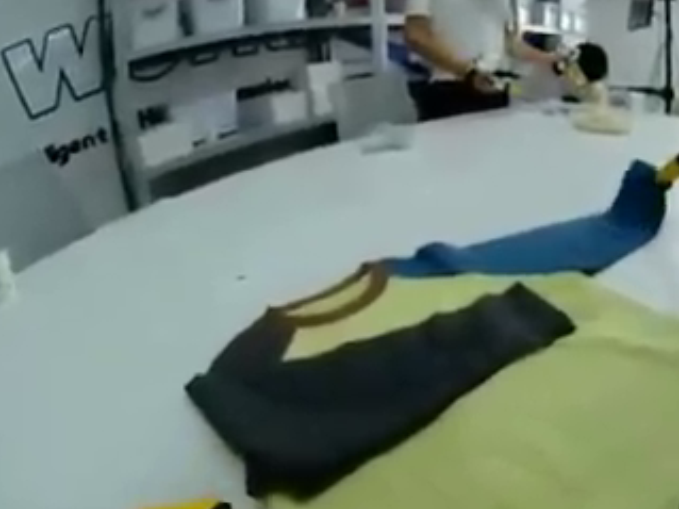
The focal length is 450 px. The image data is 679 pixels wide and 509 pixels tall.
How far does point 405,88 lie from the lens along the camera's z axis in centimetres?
241.3

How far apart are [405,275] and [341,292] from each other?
0.228 feet

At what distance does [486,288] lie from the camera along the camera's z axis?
0.417 metres

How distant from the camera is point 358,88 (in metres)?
2.326

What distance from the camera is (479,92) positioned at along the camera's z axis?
162.6cm

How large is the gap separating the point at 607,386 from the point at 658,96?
83.99 inches

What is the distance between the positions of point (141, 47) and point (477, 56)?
150.7 cm

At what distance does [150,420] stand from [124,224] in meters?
0.713

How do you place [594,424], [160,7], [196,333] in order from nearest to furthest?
[594,424] < [196,333] < [160,7]

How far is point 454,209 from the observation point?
2.113 feet

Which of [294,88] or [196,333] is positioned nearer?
[196,333]

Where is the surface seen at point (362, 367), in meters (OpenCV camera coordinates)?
(0.017, 0.086, 0.342)

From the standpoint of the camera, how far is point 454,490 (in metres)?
0.226

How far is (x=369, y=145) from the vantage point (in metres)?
1.124

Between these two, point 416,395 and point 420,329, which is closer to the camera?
point 416,395

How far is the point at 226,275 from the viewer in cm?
56.5

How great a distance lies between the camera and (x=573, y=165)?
2.679 ft

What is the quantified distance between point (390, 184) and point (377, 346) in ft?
1.639

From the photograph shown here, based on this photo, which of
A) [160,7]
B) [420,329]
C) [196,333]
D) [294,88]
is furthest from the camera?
[294,88]

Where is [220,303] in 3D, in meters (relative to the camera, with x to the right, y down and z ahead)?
(-0.137, 0.051, 0.499)

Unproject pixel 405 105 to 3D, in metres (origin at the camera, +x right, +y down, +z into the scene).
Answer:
(0.333, -0.838, 2.429)

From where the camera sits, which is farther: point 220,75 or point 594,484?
point 220,75

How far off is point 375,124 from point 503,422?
2.264 metres
